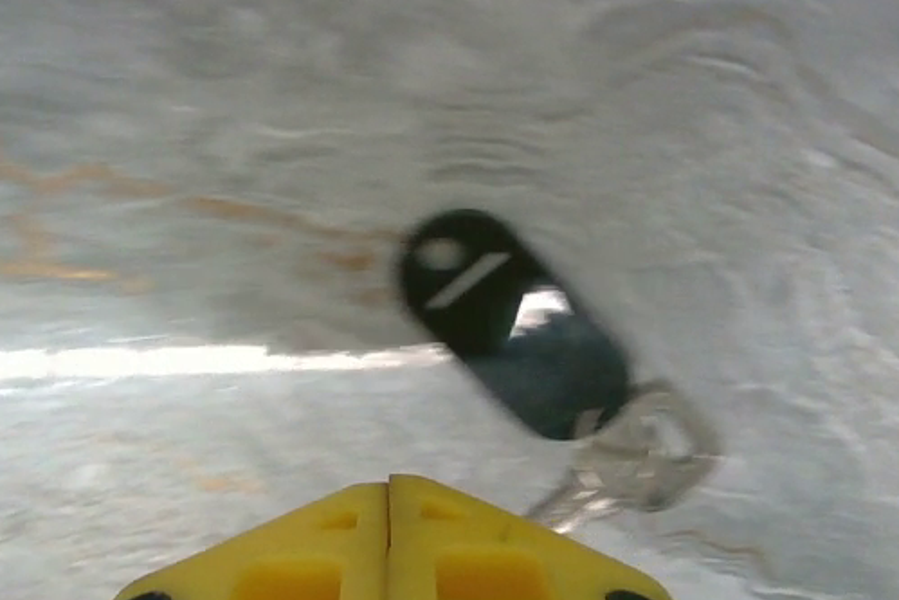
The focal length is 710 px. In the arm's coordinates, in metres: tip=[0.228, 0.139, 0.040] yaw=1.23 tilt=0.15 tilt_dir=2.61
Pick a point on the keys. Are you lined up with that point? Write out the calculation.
Keys: pixel (508, 323)
Where the gripper would land: (381, 403)
Error right in the image: about 0.022 m
Error up in the image: about 0.014 m
Image right, in the arm's axes = (cos(yaw), sin(yaw)) = (cos(1.23), sin(1.23)) = (0.334, 0.942)
Image up, in the arm's axes = (-sin(yaw), cos(yaw)) = (-0.942, 0.334)
Move = error right * image right + error up * image up = 0.022 * (0.334, 0.942) + 0.014 * (-0.942, 0.334) = (-0.006, 0.025) m
New position = tip + move = (0.228, 0.139) + (-0.006, 0.025) = (0.222, 0.164) m
Length of the move = sqrt((-0.006)^2 + 0.025^2) = 0.026 m
Lined up (within 0.02 m)? 0.026 >= 0.02, so no
